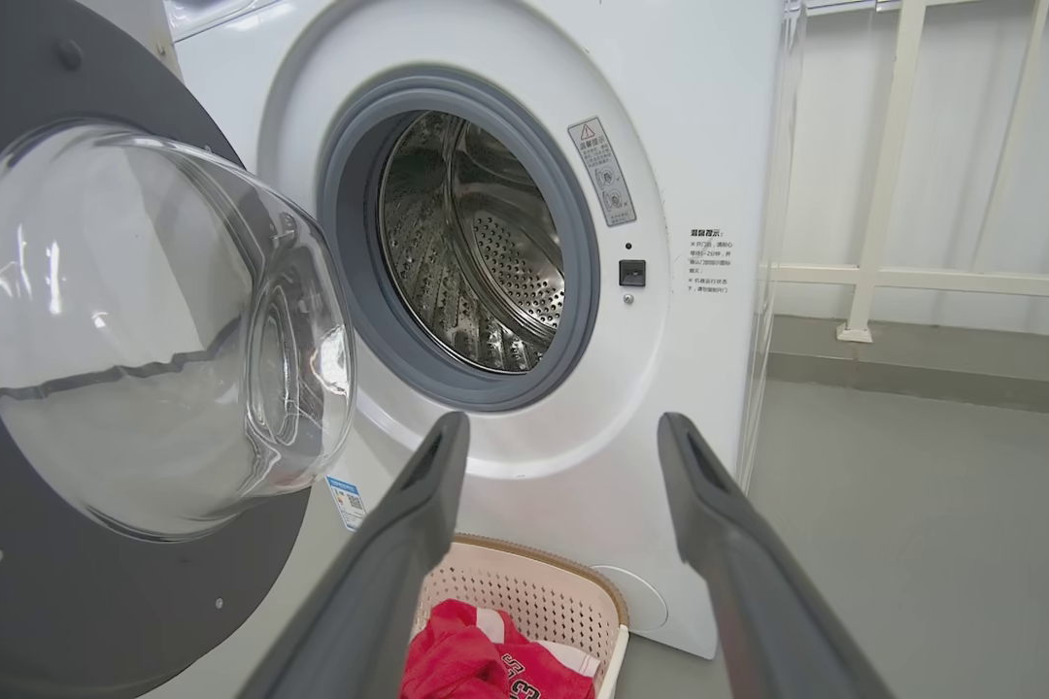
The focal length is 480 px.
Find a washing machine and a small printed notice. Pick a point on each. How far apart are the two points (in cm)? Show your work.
Washing machine: pixel (537, 100), depth ≈ 36.6 cm
Small printed notice: pixel (710, 260), depth ≈ 34.7 cm
Difference in the image plane ≈ 18.1 cm
Depth difference = 36.6 − 34.7 = 1.9 cm
Total distance = √(difference in the image plane² + depth difference²) = √(18.1² + 1.9²) = 18.2 cm
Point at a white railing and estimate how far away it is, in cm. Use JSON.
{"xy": [865, 275], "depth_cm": 108.4}
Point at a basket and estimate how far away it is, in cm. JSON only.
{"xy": [563, 605], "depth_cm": 55.8}
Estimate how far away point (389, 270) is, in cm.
61.9
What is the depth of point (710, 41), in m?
0.288
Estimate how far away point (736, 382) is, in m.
0.381
